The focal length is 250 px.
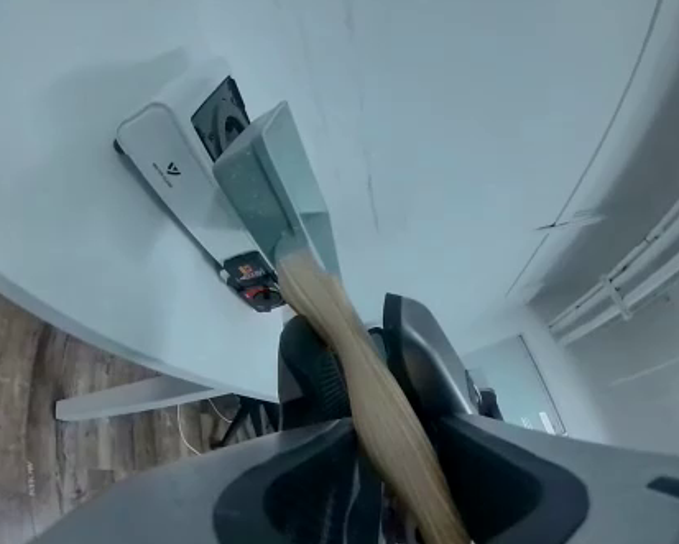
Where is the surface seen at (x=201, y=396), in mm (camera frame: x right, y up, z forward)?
(-273, -229, 428)

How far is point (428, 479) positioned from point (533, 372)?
2.657 m

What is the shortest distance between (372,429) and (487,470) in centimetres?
4.0

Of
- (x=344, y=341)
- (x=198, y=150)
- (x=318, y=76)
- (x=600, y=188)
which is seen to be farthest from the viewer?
(x=600, y=188)

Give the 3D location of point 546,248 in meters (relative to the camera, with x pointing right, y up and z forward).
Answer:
(1.403, 0.196, 1.340)

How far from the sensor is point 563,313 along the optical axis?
1695 millimetres

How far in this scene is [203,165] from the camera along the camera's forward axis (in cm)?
23.6

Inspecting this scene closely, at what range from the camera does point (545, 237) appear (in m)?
1.223

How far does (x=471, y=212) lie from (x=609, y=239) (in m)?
1.705

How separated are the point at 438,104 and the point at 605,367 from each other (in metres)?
2.924

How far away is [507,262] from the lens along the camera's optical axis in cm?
137.5

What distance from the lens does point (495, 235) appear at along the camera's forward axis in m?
1.147

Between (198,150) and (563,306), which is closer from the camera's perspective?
(198,150)

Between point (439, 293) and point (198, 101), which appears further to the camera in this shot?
point (439, 293)

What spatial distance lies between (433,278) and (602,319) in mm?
1546

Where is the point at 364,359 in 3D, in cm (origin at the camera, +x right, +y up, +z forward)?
(0.9, -3.3, 9.0)

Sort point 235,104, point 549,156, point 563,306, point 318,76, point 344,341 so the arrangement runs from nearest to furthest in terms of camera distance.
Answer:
point 344,341 < point 235,104 < point 318,76 < point 549,156 < point 563,306

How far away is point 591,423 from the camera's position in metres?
1.342

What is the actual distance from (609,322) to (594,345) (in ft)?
0.966

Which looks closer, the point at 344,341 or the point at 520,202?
the point at 344,341

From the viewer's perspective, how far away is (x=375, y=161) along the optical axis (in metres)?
0.761

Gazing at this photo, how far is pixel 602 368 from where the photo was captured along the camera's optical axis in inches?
59.47

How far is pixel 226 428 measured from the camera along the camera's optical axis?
3.862ft
